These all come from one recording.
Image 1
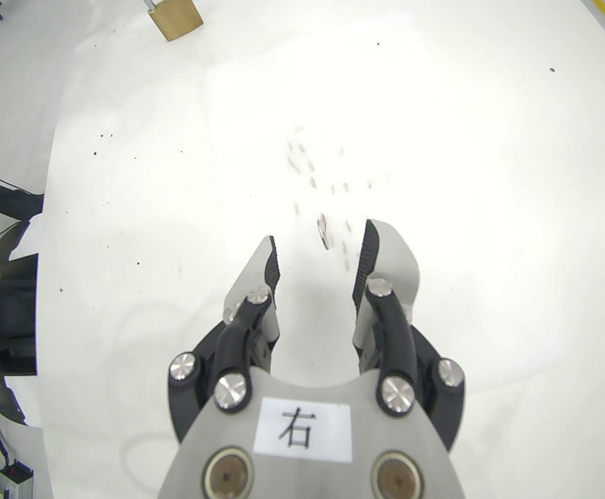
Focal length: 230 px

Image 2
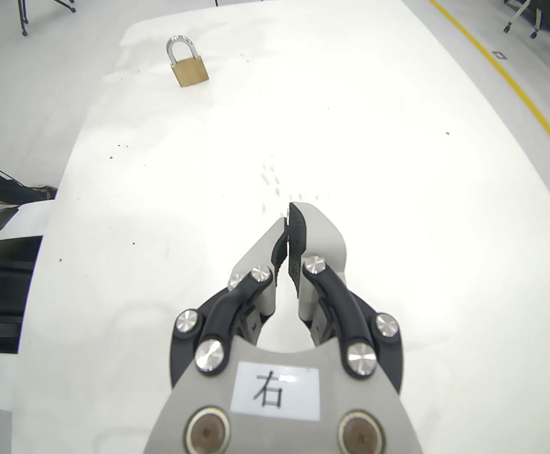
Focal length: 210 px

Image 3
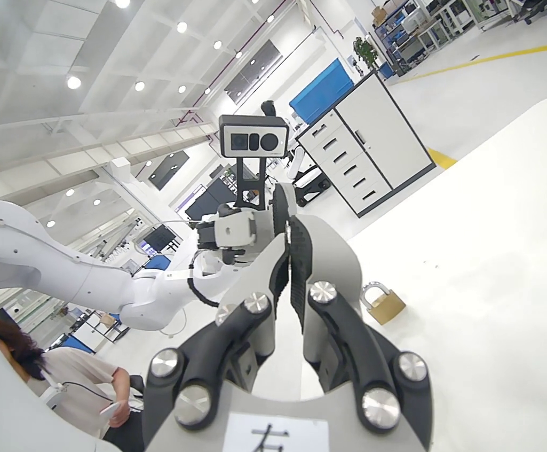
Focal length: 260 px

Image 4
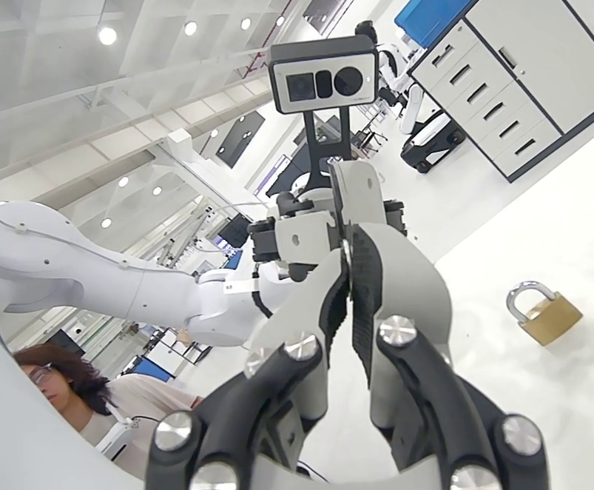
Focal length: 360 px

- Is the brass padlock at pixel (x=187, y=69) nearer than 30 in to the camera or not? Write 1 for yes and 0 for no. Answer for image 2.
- 1
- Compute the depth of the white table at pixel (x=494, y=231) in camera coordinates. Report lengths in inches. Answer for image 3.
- It's roughly 12.2 in from the lens.
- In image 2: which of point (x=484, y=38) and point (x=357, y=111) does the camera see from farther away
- I think point (x=484, y=38).
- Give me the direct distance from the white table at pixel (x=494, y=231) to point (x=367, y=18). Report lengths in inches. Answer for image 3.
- It comes to 248.2 in.
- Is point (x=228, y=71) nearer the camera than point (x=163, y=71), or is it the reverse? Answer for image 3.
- The closer one is point (x=163, y=71).
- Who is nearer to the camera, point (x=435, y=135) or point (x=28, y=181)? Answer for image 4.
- Point (x=435, y=135) is closer.
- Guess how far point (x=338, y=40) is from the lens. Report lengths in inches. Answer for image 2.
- I'd say 13.2 in.
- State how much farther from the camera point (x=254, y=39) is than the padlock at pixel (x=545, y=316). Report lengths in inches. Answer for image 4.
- Looks like 225.5 in.
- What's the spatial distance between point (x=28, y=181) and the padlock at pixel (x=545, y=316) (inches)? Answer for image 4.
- Looks like 189.4 in.
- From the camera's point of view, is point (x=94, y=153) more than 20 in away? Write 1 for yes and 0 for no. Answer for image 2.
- 0
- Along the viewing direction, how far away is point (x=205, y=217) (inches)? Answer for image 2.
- About 8.4 in from the camera.
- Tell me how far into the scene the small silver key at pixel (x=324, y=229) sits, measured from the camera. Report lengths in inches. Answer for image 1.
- Around 6.2 in.
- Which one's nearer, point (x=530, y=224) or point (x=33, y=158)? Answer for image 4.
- That would be point (x=530, y=224).
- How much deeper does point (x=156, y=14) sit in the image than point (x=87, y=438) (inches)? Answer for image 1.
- Point (x=156, y=14) sits 2.2 in further back.
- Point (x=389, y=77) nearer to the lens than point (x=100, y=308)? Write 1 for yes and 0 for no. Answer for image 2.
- 0
